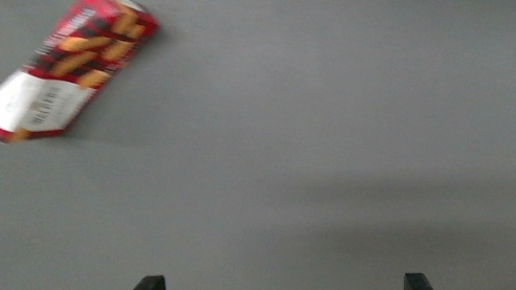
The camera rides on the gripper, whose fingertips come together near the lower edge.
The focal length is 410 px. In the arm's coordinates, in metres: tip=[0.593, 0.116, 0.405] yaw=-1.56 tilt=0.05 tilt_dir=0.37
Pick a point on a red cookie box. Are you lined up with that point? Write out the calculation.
Red cookie box: pixel (67, 63)
Going straight down, the gripper lands at: (307, 152)
Error right in the image ~ -0.276 m
Error up in the image ~ 0.116 m
Image right, in the arm's axes = (cos(yaw), sin(yaw)) = (cos(-1.56), sin(-1.56)) = (0.011, -1.000)
Image up, in the arm's axes = (-sin(yaw), cos(yaw)) = (1.000, 0.011)
Move = error right * image right + error up * image up = -0.276 * (0.011, -1.000) + 0.116 * (1.000, 0.011) = (0.113, 0.277) m
Goal = tip + move = (0.593, 0.116) + (0.113, 0.277) = (0.706, 0.393) m
Length of the move = sqrt(0.113**2 + 0.277**2) = 0.299 m
Lined up (within 0.02 m)? 0.299 >= 0.02, so no
